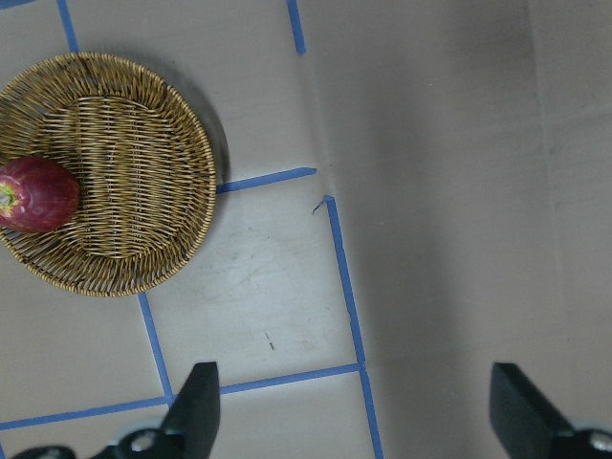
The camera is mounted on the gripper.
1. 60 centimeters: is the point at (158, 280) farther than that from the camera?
Nope.
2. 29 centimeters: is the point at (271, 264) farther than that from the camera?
Yep.
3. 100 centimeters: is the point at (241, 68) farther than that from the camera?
Nope.
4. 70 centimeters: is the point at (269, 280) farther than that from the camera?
Nope.
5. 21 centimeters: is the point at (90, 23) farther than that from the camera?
Yep.
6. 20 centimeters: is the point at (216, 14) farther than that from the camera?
Yep.
